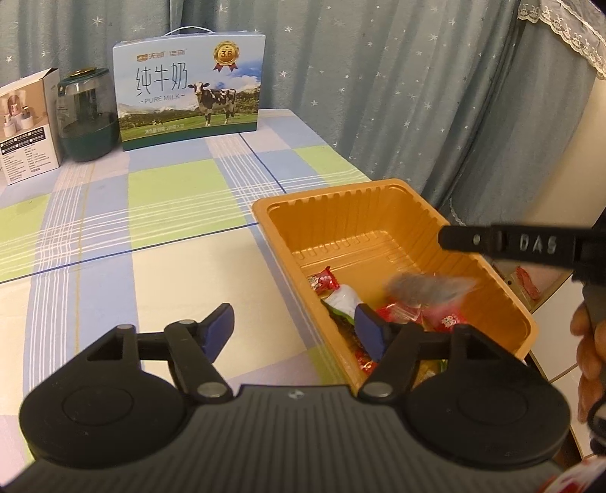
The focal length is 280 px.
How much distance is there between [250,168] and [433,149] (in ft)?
2.905

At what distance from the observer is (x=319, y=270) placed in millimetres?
312

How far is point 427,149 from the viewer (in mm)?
1015

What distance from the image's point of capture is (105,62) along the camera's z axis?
1.580 feet

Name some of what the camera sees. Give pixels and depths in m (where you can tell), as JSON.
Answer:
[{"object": "small white box", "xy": [27, 128]}, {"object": "checked tablecloth", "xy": [151, 212], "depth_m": 0.338}, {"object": "white-green packet", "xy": [347, 299], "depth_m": 0.268}, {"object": "orange plastic tray", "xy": [378, 204], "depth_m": 0.355}, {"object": "dark green jar", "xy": [87, 117], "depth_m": 0.362}, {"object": "blue milk carton box", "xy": [189, 102], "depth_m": 0.444}]

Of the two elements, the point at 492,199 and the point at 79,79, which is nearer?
the point at 79,79

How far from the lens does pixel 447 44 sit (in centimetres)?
73.4

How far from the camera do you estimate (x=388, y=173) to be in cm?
113.5

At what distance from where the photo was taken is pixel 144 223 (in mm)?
323

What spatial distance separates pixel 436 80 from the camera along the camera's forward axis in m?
0.832

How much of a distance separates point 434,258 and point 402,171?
2.949 ft

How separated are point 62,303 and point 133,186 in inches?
8.24

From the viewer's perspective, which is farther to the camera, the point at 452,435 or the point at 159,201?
the point at 159,201

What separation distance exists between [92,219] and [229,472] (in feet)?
1.269

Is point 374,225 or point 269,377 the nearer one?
point 269,377

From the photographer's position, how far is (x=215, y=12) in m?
0.466

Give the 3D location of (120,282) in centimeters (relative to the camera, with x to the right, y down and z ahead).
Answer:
(-18.6, 4.5, 25.8)

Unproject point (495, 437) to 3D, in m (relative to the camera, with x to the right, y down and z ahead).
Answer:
(0.041, 0.040, 0.035)
